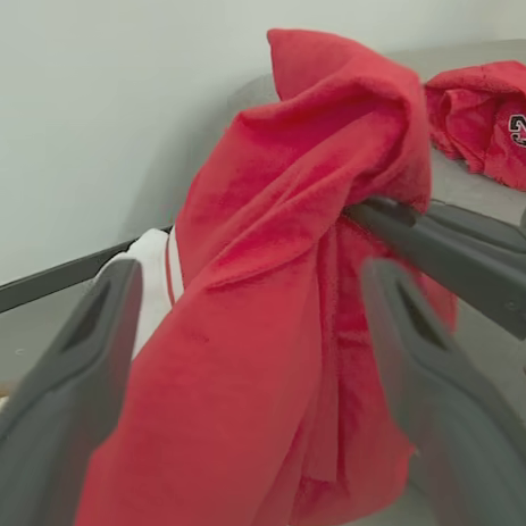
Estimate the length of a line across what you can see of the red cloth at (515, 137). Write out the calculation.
Physical span ≈ 12.8 cm
Edges: (502, 61), (524, 190)
Span in the image = √((524 - 502)² + (190 - 61)²) = 131 px
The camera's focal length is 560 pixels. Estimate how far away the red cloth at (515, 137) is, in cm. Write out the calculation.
Distance from the camera = focal length · physical span / span in the image = 560 · 12.8 / 131 = 54.7 cm
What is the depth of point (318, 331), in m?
0.188
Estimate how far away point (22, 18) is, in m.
0.467
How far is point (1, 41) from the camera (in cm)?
46.8
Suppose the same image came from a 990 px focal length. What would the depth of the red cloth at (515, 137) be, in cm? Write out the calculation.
Distance from the camera = focal length · physical span / span in the image = 990 · 12.8 / 131 = 96.7 cm
